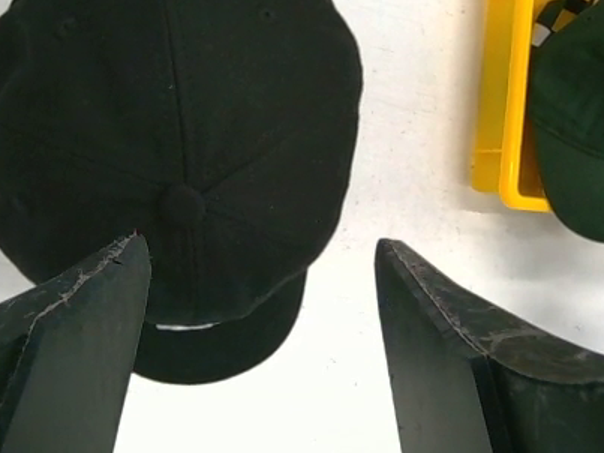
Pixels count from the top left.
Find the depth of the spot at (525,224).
Depth: 60.6 cm.
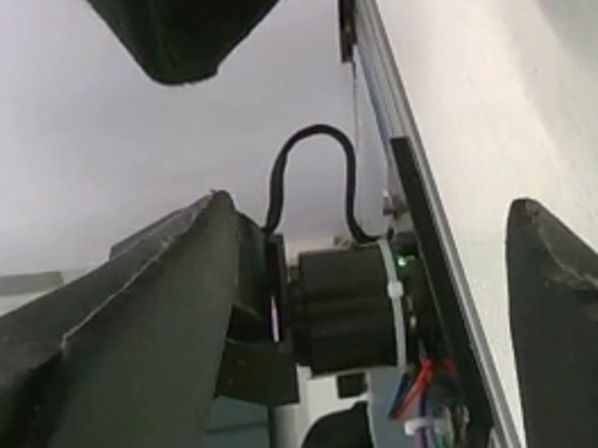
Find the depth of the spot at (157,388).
Depth: 11.2 cm.
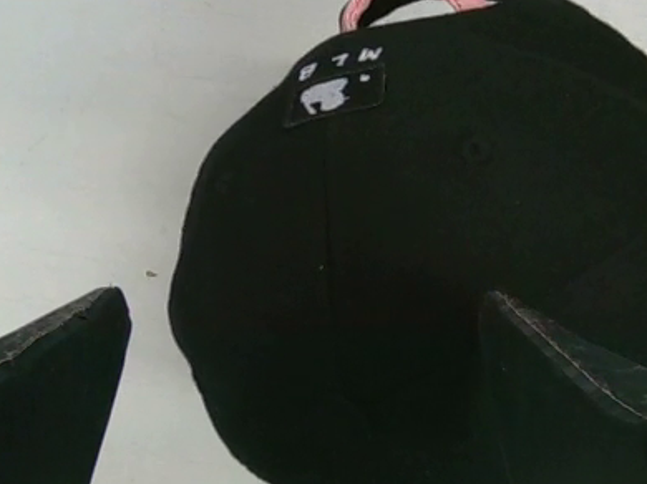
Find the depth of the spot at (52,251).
Depth: 41.5 cm.
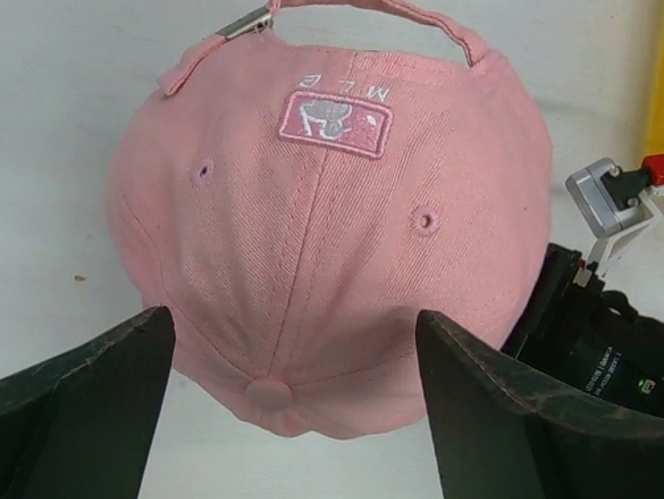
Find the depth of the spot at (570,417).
Depth: 7.3 cm.
